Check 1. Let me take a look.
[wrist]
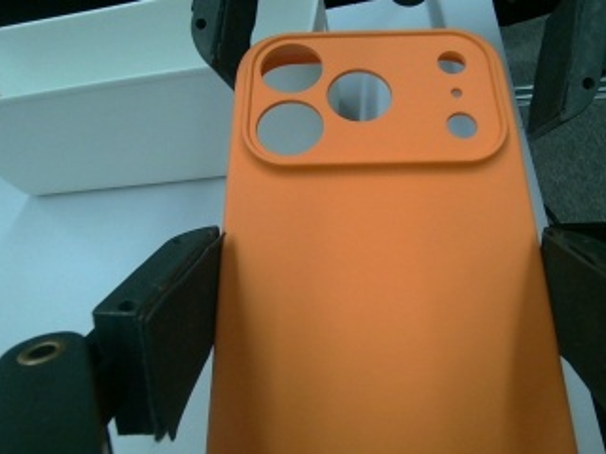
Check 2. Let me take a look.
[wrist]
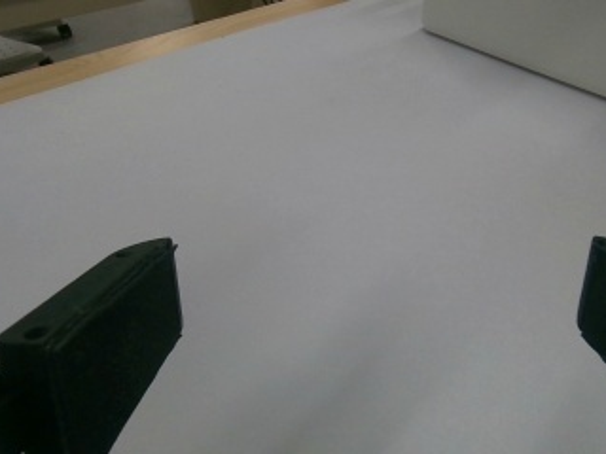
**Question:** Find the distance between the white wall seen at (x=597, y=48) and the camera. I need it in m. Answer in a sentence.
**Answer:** The image puts the white wall seen at (x=597, y=48) at a depth of 0.309 m.

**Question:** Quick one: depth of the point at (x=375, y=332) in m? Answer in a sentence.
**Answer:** The estimated depth of the point at (x=375, y=332) from the camera is 0.185 m.

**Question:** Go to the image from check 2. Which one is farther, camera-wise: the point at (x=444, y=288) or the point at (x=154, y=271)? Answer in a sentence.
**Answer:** Between the point at (x=444, y=288) and the point at (x=154, y=271), the one lying at greater depth is the point at (x=444, y=288).

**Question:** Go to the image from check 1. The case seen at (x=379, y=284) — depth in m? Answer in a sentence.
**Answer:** From the look of it, the case seen at (x=379, y=284) is 0.083 m from the camera.

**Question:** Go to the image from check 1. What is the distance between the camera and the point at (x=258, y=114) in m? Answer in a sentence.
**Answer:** From the lens, the point at (x=258, y=114) is about 0.099 m away.

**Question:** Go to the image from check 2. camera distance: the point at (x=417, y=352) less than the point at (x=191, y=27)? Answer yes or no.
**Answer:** Yes.

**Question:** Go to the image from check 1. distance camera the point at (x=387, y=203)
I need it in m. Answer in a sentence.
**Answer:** From the look of it, the point at (x=387, y=203) is 0.089 m from the camera.

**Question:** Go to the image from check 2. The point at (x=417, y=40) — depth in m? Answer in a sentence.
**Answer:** From the look of it, the point at (x=417, y=40) is 0.410 m from the camera.

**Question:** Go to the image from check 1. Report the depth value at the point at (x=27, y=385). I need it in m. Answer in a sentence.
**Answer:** In camera coordinates, the point at (x=27, y=385) has a depth of 0.051 m.

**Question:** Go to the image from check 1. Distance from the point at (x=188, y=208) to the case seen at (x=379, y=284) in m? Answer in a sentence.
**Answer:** The distance of the case seen at (x=379, y=284) from the point at (x=188, y=208) is about 0.239 m.

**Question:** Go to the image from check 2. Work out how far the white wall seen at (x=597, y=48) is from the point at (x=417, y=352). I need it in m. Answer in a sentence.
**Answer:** The estimated distance from the point at (x=417, y=352) to the white wall seen at (x=597, y=48) is 0.302 m.

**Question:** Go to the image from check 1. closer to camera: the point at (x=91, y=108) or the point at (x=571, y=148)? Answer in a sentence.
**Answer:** The point at (x=91, y=108) and the point at (x=571, y=148) differ in depth, and the closer of them is the point at (x=91, y=108).

